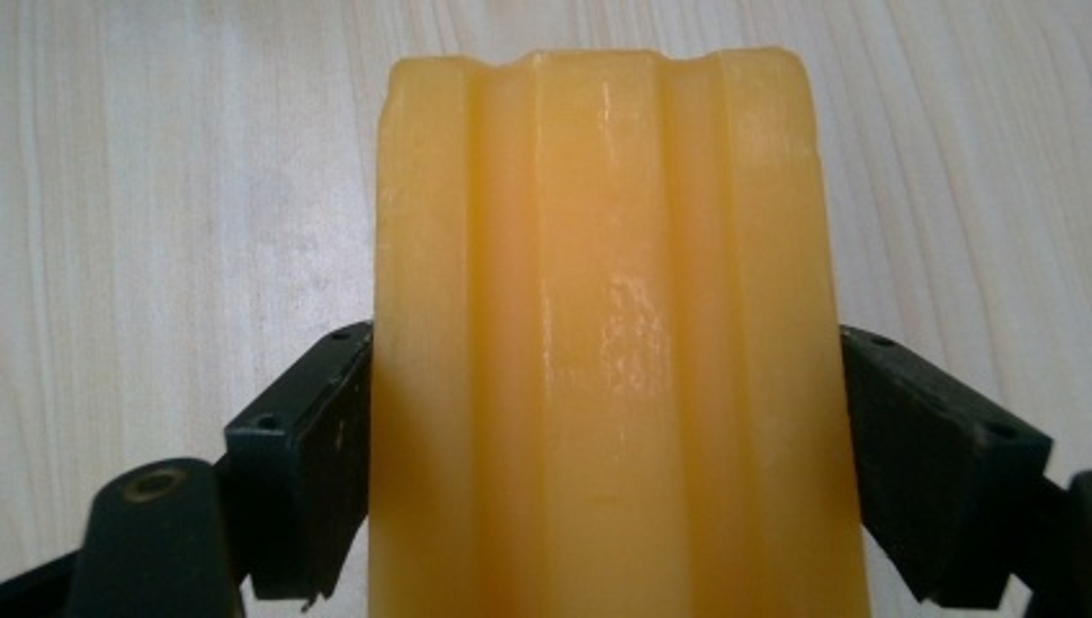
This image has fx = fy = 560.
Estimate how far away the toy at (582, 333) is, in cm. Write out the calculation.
True size ~ 6.6 cm
Edge pixels: (377, 333), (838, 333)
Apparent size = 838 - 377 = 461 px
Distance = focal length * true size / apparent size = 560 * 6.6 / 461 = 8.0 cm
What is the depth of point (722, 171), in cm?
8.2
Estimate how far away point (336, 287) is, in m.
0.176
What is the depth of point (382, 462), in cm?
7.7
